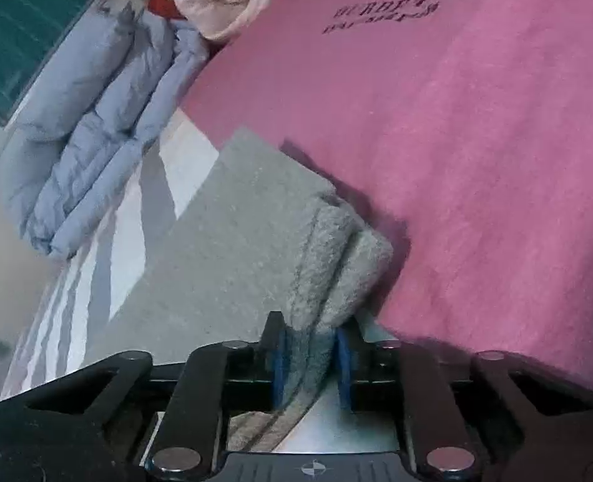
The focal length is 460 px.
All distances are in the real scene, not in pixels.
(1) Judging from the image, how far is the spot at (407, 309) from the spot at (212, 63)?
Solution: 71.0 centimeters.
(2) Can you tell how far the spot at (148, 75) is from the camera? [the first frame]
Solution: 79.2 centimeters.
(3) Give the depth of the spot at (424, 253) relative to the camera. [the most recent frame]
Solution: 14.3 centimeters.
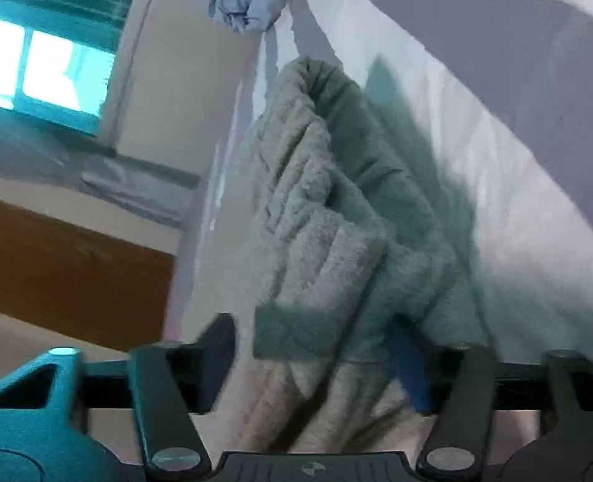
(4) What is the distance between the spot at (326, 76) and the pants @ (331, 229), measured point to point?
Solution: 10.2 centimeters.
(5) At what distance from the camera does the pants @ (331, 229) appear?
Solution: 13.1 centimeters.
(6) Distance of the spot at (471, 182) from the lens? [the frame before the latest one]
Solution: 14.2 centimeters.
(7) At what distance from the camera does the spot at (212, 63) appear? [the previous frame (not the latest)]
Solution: 74.4 centimeters.
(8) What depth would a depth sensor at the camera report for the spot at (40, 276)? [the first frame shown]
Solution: 166.6 centimeters.
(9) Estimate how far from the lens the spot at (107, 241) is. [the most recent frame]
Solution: 206.4 centimeters.
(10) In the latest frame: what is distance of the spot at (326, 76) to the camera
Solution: 20.4 centimeters.
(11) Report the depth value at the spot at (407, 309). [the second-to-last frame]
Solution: 13.7 centimeters.
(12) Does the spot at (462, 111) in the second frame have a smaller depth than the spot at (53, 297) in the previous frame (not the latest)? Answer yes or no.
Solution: Yes.
